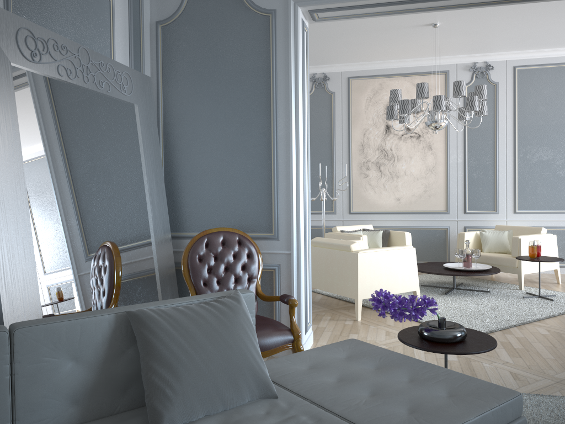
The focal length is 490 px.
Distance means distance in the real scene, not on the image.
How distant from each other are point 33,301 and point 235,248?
122 cm

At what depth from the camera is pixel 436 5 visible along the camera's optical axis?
304 cm

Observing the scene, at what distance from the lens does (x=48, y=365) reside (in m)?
1.39

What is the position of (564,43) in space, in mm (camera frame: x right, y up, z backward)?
(3296, 1869, -5713)

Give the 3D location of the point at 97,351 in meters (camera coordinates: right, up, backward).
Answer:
(-0.55, -0.44, -1.47)

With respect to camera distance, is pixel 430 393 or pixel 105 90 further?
pixel 105 90

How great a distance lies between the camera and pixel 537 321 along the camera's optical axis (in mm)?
3854

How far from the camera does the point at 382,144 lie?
21.3ft

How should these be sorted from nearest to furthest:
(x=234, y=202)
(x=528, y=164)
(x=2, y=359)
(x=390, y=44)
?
(x=2, y=359) < (x=234, y=202) < (x=390, y=44) < (x=528, y=164)

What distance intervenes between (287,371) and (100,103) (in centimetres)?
170

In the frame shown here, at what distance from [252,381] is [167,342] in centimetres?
31

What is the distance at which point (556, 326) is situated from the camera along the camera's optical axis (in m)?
3.72

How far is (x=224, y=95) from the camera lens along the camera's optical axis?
10.3ft

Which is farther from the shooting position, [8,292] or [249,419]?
[8,292]

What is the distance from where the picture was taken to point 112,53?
281 centimetres

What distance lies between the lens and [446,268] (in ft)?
16.5

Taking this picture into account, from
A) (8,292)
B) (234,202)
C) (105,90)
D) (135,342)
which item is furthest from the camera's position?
(234,202)

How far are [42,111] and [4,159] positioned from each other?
13.9 inches

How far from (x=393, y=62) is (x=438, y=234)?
7.62ft

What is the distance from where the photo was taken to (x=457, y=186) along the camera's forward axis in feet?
20.6

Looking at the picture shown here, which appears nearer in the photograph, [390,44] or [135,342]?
[135,342]

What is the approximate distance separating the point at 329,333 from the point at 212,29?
2.27m

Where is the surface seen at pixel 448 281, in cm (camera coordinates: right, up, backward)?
(189, -88, -556)
